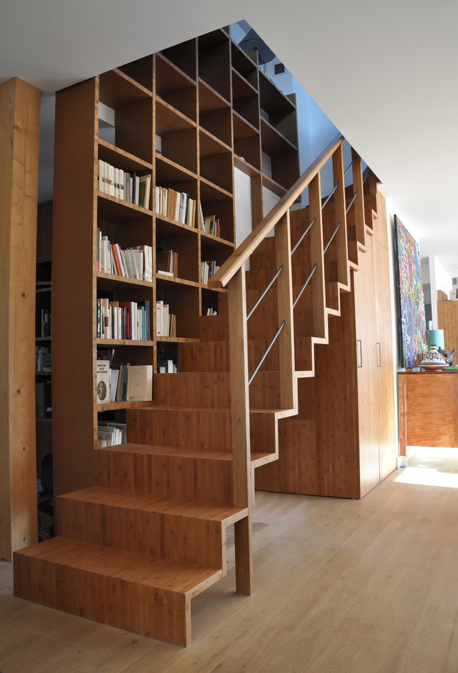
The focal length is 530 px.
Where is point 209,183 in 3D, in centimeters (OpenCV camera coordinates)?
(-16, -124, 430)

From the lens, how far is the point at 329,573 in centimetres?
254

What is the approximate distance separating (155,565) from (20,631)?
556mm

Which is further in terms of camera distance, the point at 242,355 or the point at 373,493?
the point at 373,493

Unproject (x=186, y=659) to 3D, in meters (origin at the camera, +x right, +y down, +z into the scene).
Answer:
(-0.15, 1.10, 1.81)

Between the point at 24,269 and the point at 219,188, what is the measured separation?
79.8 inches

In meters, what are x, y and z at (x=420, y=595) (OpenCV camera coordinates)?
(0.83, 1.11, 2.28)

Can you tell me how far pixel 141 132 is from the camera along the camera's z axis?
12.1 ft

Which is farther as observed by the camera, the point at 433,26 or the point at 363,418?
the point at 363,418

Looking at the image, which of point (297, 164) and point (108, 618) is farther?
point (297, 164)

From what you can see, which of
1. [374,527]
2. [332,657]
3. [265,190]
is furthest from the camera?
[265,190]

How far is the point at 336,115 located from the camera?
3.67 metres

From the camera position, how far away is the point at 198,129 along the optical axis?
4176mm

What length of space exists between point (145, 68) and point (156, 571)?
3257mm

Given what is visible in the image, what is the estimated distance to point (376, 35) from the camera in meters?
2.78

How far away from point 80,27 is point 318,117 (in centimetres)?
434

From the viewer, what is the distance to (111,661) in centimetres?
181

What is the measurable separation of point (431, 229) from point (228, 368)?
4381 millimetres

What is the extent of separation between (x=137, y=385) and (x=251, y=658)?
6.20 ft

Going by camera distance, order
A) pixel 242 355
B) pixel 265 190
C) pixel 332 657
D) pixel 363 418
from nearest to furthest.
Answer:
pixel 332 657, pixel 242 355, pixel 363 418, pixel 265 190

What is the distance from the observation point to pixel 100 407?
10.1 ft

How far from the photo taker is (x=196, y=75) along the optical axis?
4250 mm

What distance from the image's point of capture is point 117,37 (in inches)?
106
